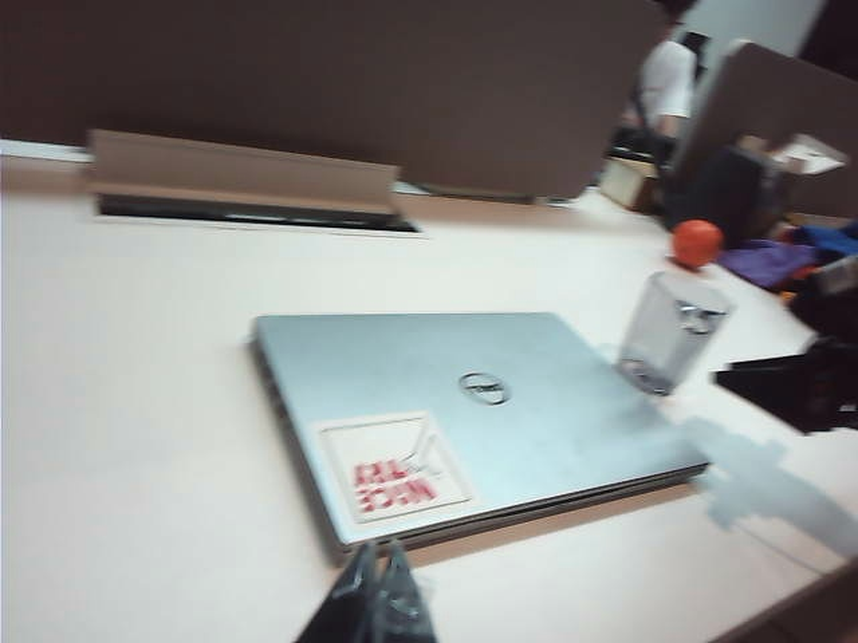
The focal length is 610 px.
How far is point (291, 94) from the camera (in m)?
0.729
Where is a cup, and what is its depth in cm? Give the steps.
Pixel: (680, 311)
Endpoints: (635, 311), (699, 353)
Size in pixels = sqrt((699 - 635)**2 + (353 - 311)**2) = 77 px
True size ~ 7.0 cm
Depth = focal length * true size / size in pixels = 610 * 7.0 / 77 = 55.5 cm
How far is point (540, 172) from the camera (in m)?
1.002
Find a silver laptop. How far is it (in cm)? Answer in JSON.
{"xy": [439, 427], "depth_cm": 43.3}
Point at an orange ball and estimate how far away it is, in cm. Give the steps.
Pixel: (699, 240)
Endpoints: (697, 220), (697, 267)
Size in pixels = 267 - 220 = 47 px
True size ~ 7.4 cm
Depth = focal length * true size / size in pixels = 610 * 7.4 / 47 = 96.0 cm
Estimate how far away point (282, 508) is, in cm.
36.1
